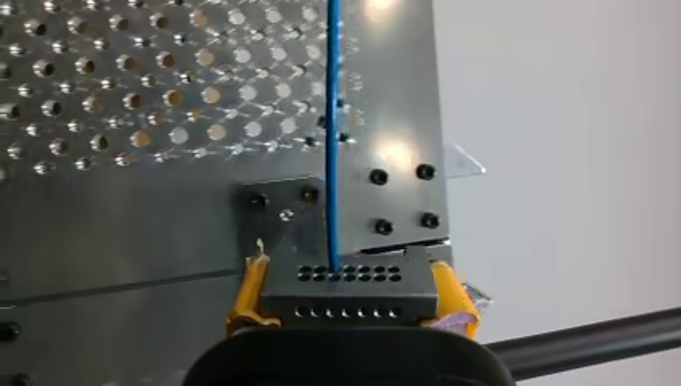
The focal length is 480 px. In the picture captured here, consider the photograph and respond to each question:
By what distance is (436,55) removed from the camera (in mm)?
285

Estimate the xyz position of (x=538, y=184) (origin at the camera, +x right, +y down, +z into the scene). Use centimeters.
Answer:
(13.7, -1.6, 33.8)

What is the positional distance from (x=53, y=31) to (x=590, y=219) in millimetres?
357

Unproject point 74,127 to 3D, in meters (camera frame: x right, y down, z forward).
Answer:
(-0.140, -0.041, 0.253)

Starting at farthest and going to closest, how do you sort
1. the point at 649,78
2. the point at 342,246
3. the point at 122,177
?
the point at 649,78, the point at 342,246, the point at 122,177

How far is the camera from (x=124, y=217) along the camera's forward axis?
0.866 feet

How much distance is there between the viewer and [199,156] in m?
0.267

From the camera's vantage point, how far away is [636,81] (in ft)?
1.120

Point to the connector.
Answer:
(349,293)

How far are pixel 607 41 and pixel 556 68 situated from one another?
4.3 centimetres

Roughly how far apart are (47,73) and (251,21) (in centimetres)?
10.7

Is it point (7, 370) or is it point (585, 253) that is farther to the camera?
point (585, 253)

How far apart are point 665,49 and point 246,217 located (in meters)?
0.314

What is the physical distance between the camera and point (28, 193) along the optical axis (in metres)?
0.253

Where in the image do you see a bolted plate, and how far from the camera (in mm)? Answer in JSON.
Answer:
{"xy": [402, 200], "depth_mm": 292}

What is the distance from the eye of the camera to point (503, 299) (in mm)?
353

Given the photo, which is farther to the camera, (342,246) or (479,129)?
(479,129)

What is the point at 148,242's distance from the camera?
268 mm

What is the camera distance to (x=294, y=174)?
0.912 ft
